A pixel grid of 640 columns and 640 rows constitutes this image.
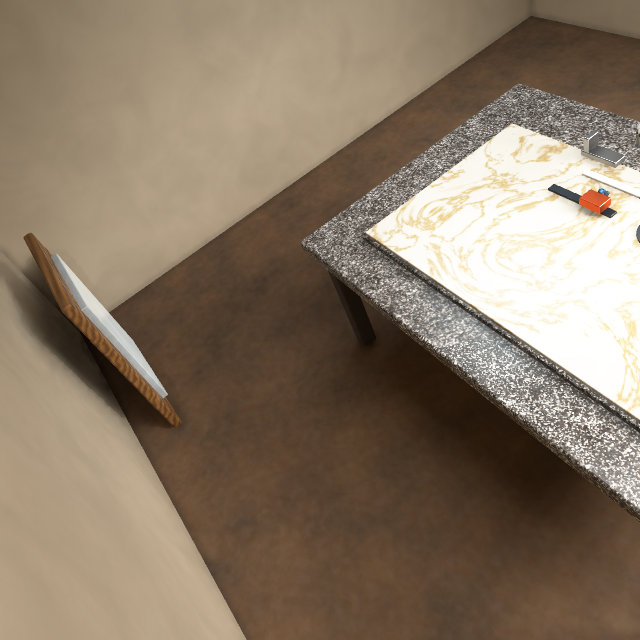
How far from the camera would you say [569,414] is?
1.771 meters

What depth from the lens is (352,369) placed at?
3.112 meters

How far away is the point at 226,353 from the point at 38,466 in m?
1.811

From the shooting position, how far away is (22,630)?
1.072 m

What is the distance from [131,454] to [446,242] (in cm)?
175.6

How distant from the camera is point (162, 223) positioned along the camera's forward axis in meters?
3.929

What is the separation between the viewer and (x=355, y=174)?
4174 millimetres

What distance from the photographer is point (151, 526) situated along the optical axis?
7.565 ft

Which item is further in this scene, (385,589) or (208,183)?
(208,183)

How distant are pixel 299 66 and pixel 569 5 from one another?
2.159m

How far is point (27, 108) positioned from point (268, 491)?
2.330m

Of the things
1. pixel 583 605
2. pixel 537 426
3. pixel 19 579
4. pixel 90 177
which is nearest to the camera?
pixel 19 579

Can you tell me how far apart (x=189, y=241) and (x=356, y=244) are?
75.06 inches

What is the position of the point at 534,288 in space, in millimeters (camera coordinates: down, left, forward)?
(-107, -731, 2051)

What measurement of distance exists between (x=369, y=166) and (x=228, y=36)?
49.00 inches

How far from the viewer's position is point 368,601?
2366mm

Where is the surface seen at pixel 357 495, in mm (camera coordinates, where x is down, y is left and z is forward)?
(776, -166, 2662)

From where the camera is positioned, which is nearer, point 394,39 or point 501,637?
point 501,637

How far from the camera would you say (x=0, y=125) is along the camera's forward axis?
3125 millimetres

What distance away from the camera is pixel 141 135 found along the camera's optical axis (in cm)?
355.8

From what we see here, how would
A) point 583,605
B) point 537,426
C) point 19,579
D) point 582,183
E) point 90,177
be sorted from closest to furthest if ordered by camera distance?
point 19,579 < point 537,426 < point 583,605 < point 582,183 < point 90,177

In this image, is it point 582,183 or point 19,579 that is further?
point 582,183

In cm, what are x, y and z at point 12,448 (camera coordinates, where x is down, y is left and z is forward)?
(34.2, 81.9, 160.4)
